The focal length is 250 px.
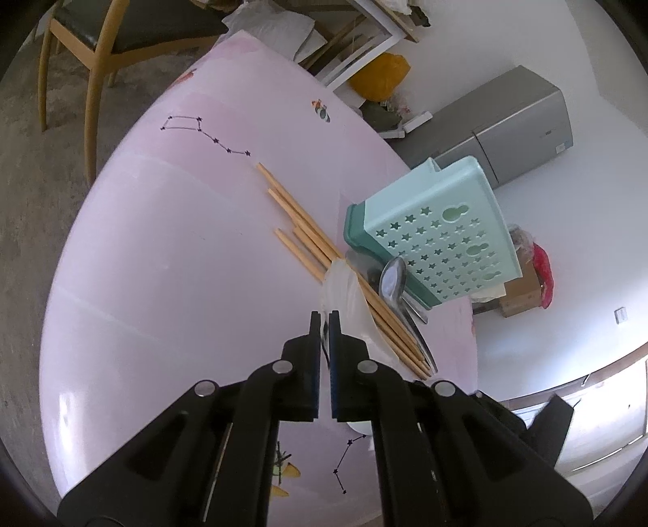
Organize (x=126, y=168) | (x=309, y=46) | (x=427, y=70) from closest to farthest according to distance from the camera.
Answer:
(x=126, y=168)
(x=309, y=46)
(x=427, y=70)

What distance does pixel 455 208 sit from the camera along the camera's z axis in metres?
0.191

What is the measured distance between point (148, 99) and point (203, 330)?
978 millimetres

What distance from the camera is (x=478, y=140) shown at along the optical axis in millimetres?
1396

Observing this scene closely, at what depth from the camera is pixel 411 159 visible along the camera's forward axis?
5.938 ft

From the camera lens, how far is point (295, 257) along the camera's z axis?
0.187m

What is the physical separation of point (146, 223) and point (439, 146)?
1971 millimetres

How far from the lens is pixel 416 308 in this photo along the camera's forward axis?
30.1cm

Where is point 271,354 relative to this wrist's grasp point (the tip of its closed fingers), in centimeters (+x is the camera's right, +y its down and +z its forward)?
(-3.3, 2.5, 1.2)

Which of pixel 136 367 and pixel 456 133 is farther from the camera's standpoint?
pixel 456 133

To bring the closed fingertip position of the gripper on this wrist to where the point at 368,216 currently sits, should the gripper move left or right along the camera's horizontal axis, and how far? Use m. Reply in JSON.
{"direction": "right", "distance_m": 0.042}

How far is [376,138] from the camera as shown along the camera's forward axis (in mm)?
453

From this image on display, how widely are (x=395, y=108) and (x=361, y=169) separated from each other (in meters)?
1.768

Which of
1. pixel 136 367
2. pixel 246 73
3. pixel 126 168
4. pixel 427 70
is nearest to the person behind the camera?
pixel 136 367

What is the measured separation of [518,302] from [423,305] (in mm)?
1346

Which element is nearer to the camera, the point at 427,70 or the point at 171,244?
the point at 171,244

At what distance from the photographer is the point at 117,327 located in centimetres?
8.5

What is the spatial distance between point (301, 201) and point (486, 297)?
4.480 ft

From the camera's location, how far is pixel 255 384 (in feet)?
0.226

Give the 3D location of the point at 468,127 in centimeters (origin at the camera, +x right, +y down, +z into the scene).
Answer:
(107.0, -97.9, 144.7)

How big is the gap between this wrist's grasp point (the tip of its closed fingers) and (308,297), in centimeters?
5.3

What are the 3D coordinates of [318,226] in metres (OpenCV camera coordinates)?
(-0.006, -0.028, 0.220)

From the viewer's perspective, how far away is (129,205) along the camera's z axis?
108 millimetres

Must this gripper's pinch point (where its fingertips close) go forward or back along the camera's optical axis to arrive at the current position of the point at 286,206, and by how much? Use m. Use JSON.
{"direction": "forward", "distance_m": 0.060}

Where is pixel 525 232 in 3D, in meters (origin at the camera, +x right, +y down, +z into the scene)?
(1.300, -0.165, 1.233)

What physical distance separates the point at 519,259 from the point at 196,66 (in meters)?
1.669

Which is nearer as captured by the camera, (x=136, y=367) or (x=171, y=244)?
(x=136, y=367)
